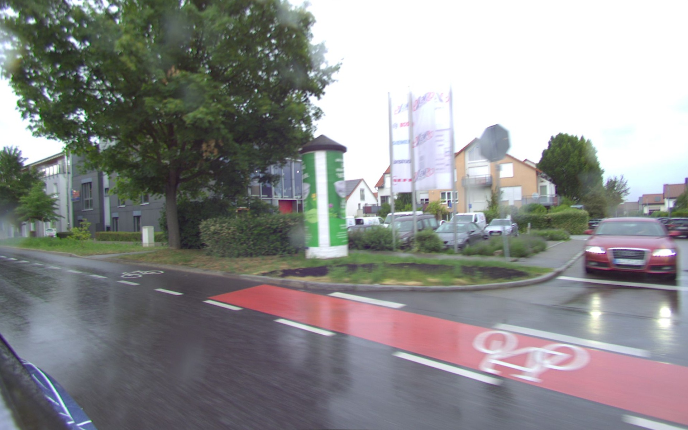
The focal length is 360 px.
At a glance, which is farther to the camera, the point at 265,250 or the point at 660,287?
the point at 265,250

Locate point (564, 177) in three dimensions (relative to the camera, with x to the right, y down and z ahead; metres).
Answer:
(31.80, -5.02, 50.41)

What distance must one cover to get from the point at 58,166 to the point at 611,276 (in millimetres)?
56827

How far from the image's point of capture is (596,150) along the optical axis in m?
52.1

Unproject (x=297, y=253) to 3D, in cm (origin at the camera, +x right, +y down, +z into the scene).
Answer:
(-132, 124, 1146)

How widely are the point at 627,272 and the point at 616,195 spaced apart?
5947 cm

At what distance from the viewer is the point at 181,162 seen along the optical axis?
475 inches

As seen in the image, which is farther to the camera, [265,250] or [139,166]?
[139,166]

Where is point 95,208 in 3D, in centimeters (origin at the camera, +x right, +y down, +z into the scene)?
(-2292, -47, 3372)

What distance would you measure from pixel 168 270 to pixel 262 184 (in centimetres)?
465

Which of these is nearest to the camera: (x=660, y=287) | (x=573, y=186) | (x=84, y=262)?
(x=660, y=287)

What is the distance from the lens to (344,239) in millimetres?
9940

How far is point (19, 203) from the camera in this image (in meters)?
30.6

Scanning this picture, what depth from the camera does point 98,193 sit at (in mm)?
33387

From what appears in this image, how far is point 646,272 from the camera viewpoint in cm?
802

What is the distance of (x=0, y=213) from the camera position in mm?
30186

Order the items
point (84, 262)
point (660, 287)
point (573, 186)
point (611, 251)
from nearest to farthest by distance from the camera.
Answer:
point (660, 287), point (611, 251), point (84, 262), point (573, 186)

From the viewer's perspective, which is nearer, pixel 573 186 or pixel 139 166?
pixel 139 166

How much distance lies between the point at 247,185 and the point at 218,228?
1.63 m

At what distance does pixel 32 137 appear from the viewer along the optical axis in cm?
1240

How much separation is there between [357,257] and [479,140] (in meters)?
4.40

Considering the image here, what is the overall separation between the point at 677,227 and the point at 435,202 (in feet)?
113

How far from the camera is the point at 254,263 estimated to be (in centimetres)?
968
